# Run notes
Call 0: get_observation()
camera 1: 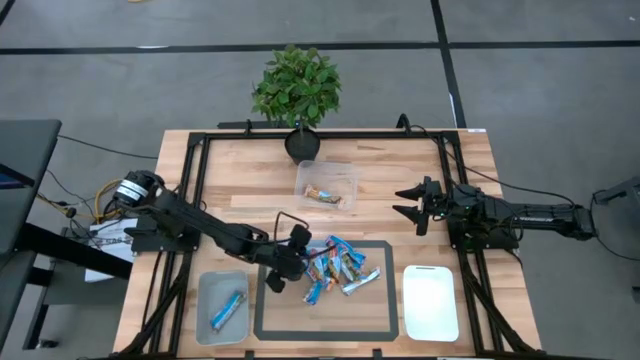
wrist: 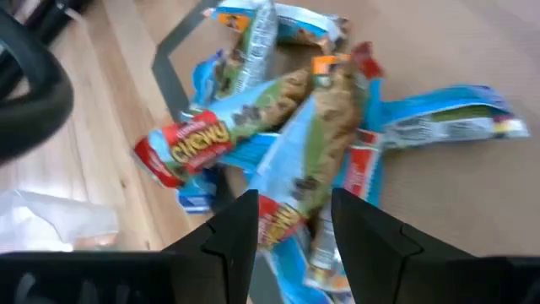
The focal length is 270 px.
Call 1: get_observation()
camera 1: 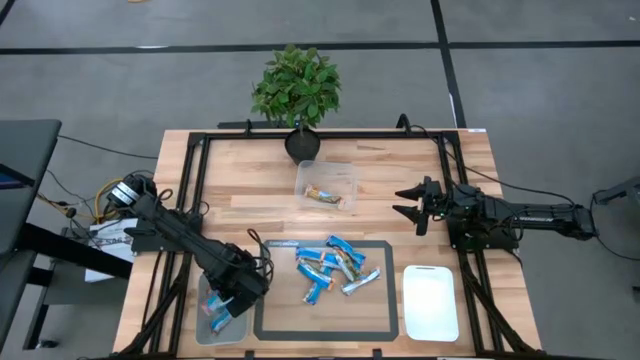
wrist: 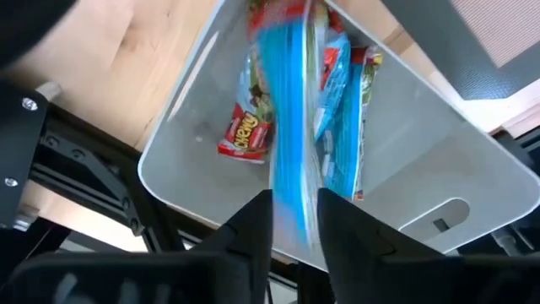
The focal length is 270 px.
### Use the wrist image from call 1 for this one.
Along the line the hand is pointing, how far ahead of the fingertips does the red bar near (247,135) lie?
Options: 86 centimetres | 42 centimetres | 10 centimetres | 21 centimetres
10 centimetres

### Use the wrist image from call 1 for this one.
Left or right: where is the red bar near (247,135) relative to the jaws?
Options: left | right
left

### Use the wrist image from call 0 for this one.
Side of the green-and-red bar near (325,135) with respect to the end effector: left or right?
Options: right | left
right

